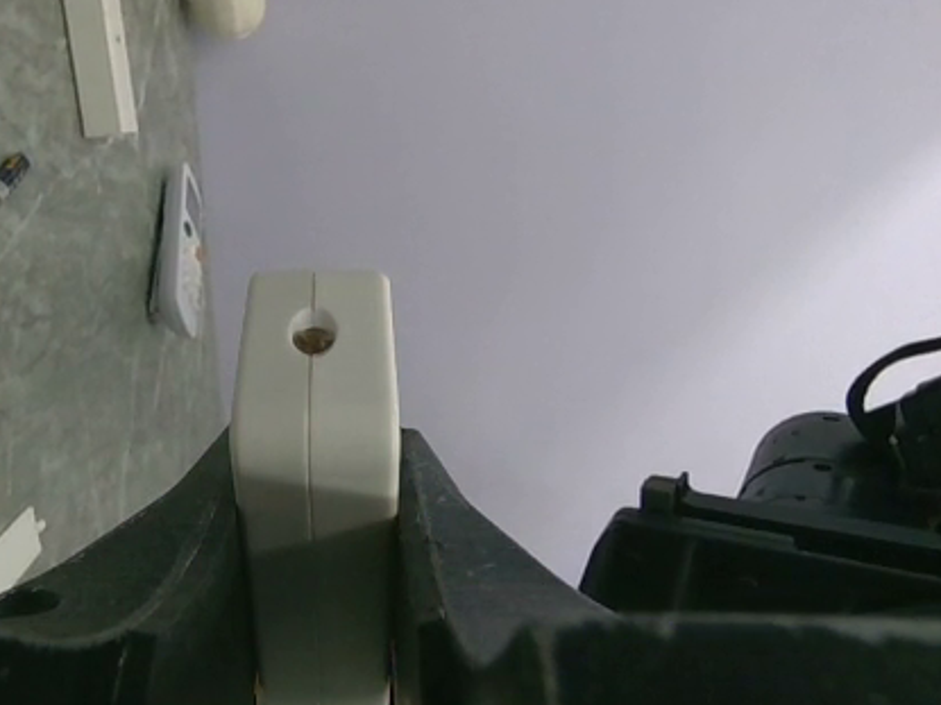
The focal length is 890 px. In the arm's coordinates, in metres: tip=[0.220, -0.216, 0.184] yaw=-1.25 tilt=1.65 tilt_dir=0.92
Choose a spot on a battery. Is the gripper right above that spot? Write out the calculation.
Battery: pixel (3, 182)
Going straight down, the gripper lands: left of the picture
Offset right in the picture ≈ -0.036 m, ignoring height (the point only appears right of the landing spot because of the viewpoint)
Offset up in the picture ≈ 0.255 m
Picture right, in the arm's axes = (cos(yaw), sin(yaw)) = (cos(-1.25), sin(-1.25)) = (0.315, -0.949)
Picture up, in the arm's axes = (-sin(yaw), cos(yaw)) = (0.949, 0.315)
Move = offset right · picture right + offset up · picture up = -0.036 · (0.315, -0.949) + 0.255 · (0.949, 0.315) = (0.231, 0.114) m
New position = tip + move = (0.220, -0.216) + (0.231, 0.114) = (0.451, -0.102) m
Length of the move = √(0.231² + 0.114²) = 0.258 m
Lined up (within 0.02 m)? 0.258 ≥ 0.02, so no
